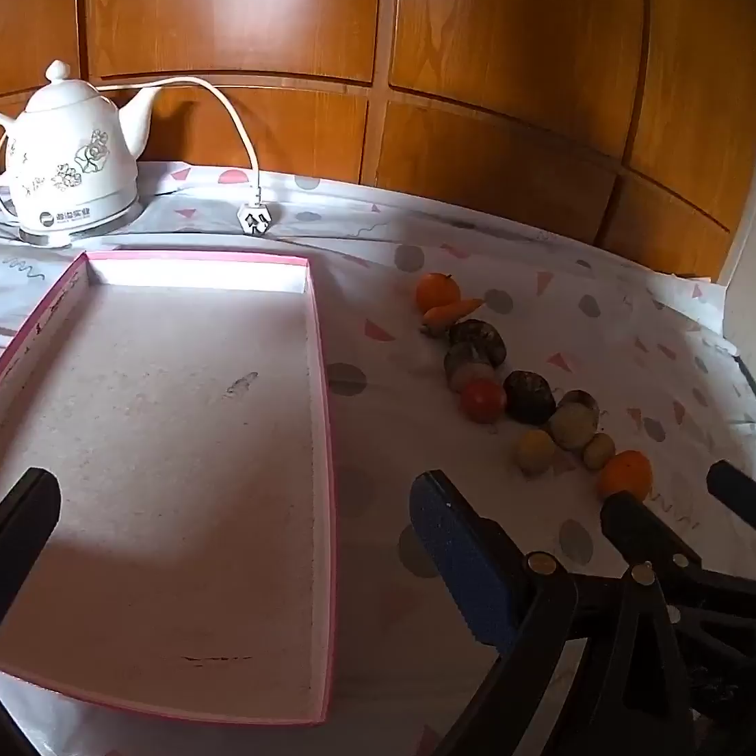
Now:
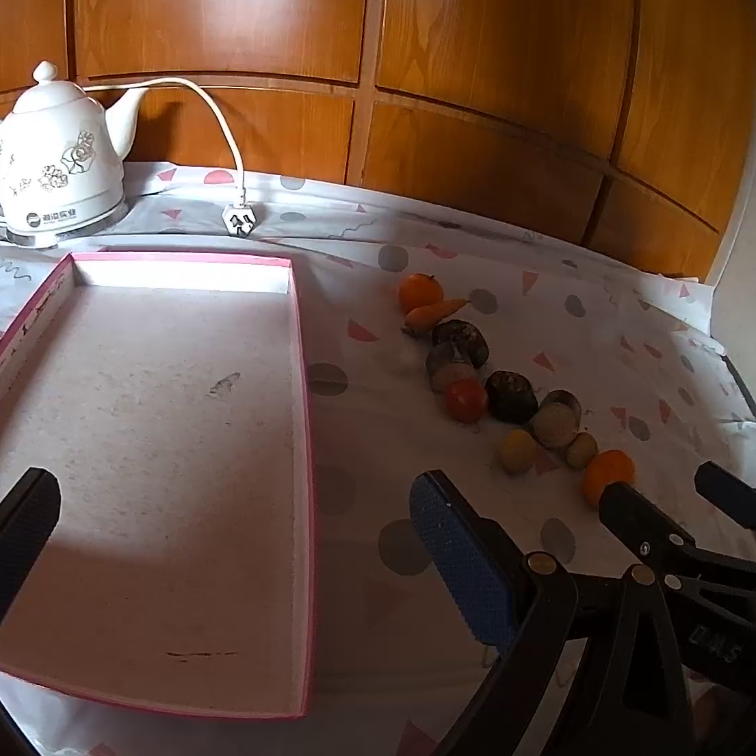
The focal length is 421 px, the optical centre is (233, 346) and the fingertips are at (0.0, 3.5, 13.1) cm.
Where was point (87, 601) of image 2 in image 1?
[98, 605]
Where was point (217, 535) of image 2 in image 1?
[234, 537]
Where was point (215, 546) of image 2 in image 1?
[232, 549]
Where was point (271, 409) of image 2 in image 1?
[288, 409]
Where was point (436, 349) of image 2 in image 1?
[453, 349]
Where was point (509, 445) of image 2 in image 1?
[526, 446]
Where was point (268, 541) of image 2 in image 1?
[286, 543]
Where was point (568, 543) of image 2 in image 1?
[585, 545]
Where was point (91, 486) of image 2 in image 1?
[104, 487]
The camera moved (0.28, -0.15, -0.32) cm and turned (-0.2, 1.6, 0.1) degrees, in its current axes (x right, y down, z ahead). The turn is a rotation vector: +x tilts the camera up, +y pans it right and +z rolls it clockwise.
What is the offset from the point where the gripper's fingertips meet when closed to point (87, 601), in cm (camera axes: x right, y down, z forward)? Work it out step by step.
Same point in image 1: (98, 605)
Lens distortion: too large to triangulate
Estimated depth ≈ 14.8 cm
Right of the camera ≈ -6.2 cm
Down from the camera ≈ 10.9 cm
From the fingertips = (right, down, depth) − fingertips = (-6.2, 10.9, 14.8) − (0.0, 3.5, 13.1) = (-6.2, 7.4, 1.7) cm
If I closed now, would that point be between the fingertips? no
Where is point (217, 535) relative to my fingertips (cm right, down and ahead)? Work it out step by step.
Same point in image 1: (234, 537)
Lens distortion: small
Corrected for the turn = (234, 537) rotated by (0.2, -1.6, -0.1) degrees = (223, 535)
Parallax in x = 223 − 217 = 6 px, too small to triangulate
Estimated depth ≈ 17.8 cm
Right of the camera ≈ -0.7 cm
Down from the camera ≈ 8.6 cm
From the fingertips = (right, down, depth) − fingertips = (-0.7, 8.6, 17.8) − (0.0, 3.5, 13.1) = (-0.7, 5.1, 4.7) cm
If I closed now, would that point be between the fingertips? no
